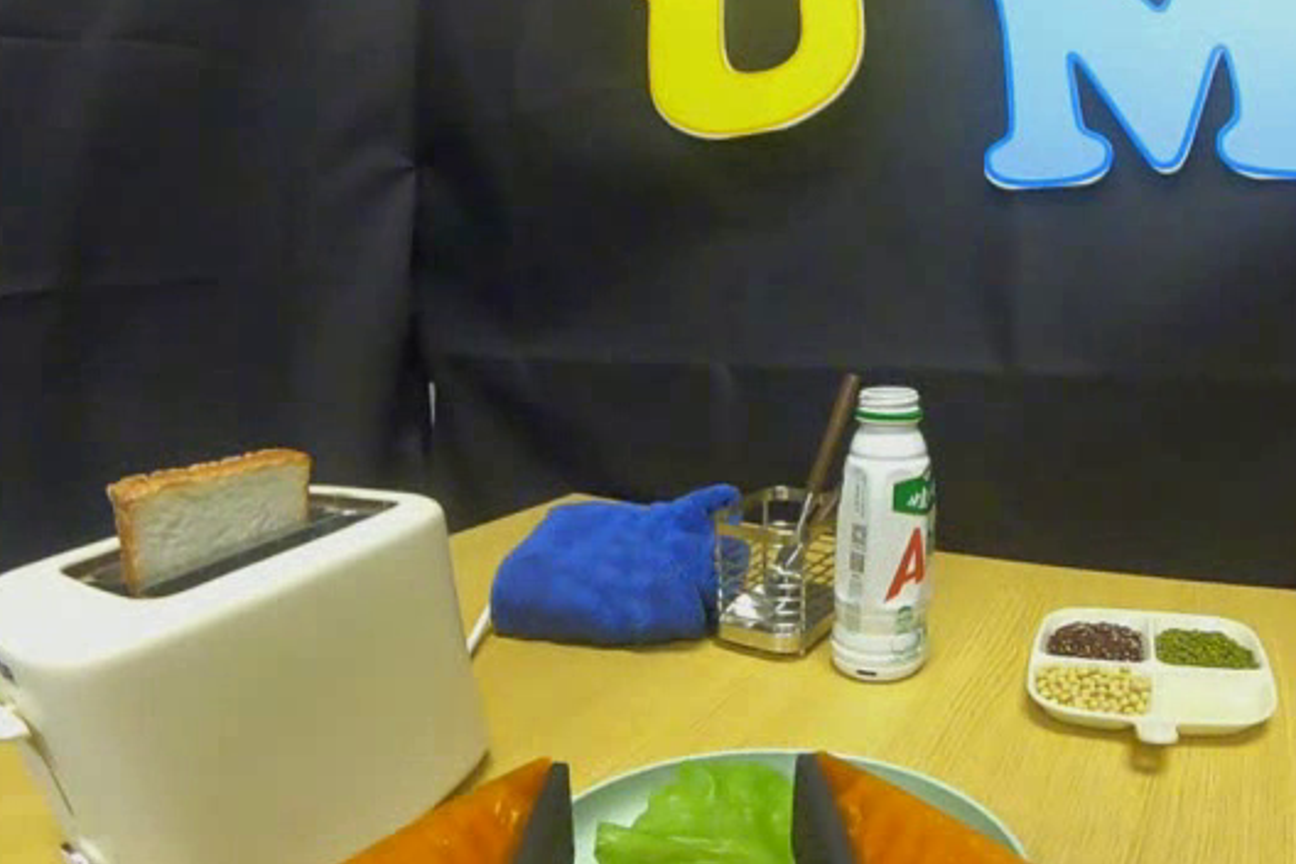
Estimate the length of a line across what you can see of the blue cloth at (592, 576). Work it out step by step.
Physical size ≈ 16.6 cm
Opposite edges: (491, 590), (717, 560)
Size in pixels = √((717 − 491)² + (590 − 560)²) = 228 px
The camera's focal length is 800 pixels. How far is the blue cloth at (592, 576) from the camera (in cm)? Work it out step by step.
Depth = focal length × physical size ÷ size in pixels = 800 × 16.6 ÷ 228 = 58.2 cm
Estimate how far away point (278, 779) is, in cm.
25.0
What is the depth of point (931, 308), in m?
0.701
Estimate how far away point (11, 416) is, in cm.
71.2
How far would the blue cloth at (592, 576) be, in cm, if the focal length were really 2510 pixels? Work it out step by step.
Depth = focal length × physical size ÷ size in pixels = 2510 × 16.6 ÷ 228 = 182.7 cm
